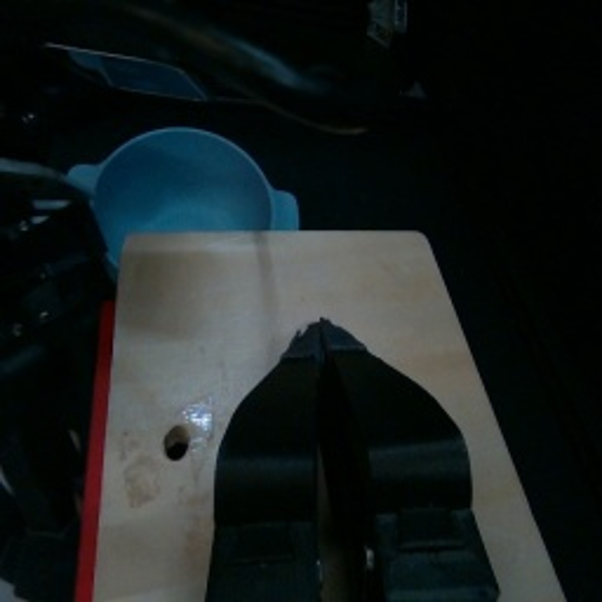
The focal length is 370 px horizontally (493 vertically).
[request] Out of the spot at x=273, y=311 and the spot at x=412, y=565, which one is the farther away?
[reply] the spot at x=273, y=311
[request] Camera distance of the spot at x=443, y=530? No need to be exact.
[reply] 7 centimetres
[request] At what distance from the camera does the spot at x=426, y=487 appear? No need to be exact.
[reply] 7 centimetres
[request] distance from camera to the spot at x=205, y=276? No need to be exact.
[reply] 14 centimetres
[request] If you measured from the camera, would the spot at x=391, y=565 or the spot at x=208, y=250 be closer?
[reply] the spot at x=391, y=565
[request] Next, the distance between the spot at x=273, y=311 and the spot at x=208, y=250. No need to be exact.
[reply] 3 centimetres
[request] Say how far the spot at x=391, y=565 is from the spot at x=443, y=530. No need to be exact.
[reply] 1 centimetre
